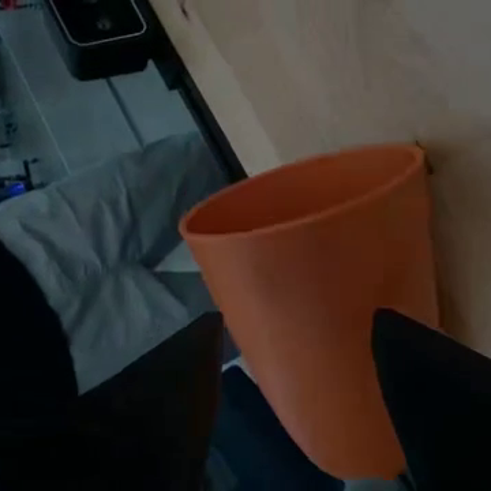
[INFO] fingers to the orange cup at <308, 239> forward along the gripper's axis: 1.2 cm
